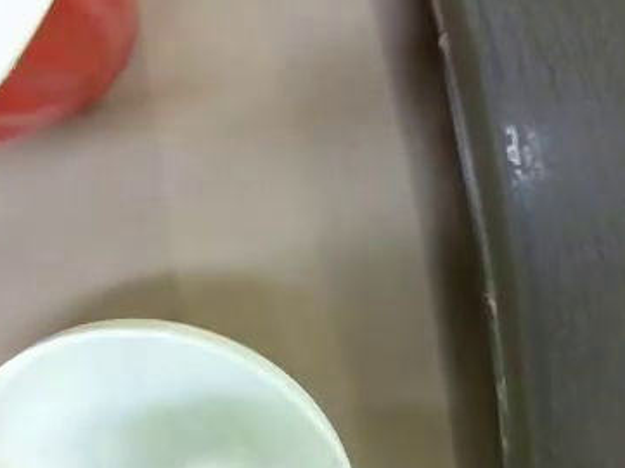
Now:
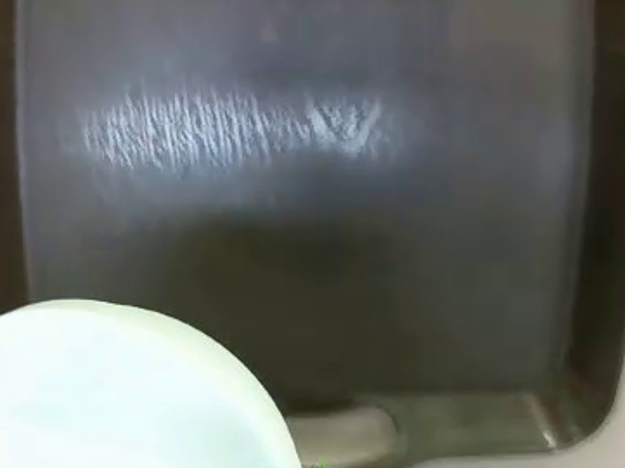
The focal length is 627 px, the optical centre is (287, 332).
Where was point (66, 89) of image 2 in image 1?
[585, 235]
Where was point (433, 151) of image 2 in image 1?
out of view
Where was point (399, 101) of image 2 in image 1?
out of view
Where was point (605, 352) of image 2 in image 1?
out of view
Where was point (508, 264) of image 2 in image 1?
out of view
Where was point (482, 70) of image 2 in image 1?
out of view
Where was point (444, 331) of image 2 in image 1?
out of view
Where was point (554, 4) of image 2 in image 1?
out of view
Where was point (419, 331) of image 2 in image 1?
out of view
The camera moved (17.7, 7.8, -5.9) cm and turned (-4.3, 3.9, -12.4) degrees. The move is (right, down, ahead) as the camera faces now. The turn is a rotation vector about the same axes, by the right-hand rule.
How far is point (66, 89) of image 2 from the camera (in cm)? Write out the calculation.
In image 1: (585, 235)
Lens distortion: too large to triangulate
Depth: about 23.9 cm
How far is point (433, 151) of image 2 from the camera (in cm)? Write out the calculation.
In image 1: out of view, so can't triangulate
Depth: about 24.9 cm
